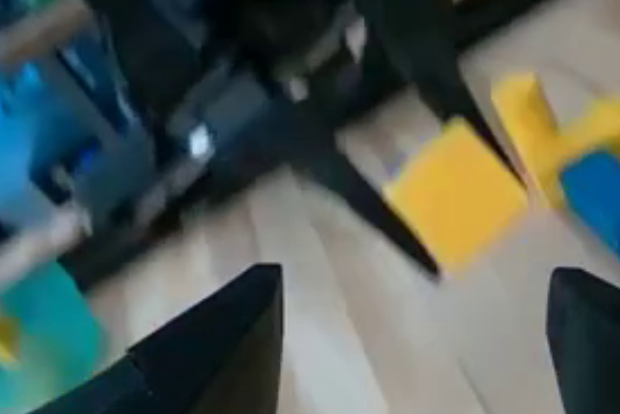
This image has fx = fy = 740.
If a robot mixed up left and right and fetched what it thought was the right one of the yellow block @ x=460, y=197 and the blue block @ x=614, y=200 in this image, which would it bring, the yellow block @ x=460, y=197 or the blue block @ x=614, y=200?
the yellow block
If the arm drove the camera straight at either of the yellow block @ x=460, y=197 or the blue block @ x=614, y=200 at the same speed, which would leave more time to stop before impact?
the blue block
Trading the positions of the yellow block @ x=460, y=197 and the blue block @ x=614, y=200, which of them, the yellow block @ x=460, y=197 or the blue block @ x=614, y=200, moves to the right?
the yellow block
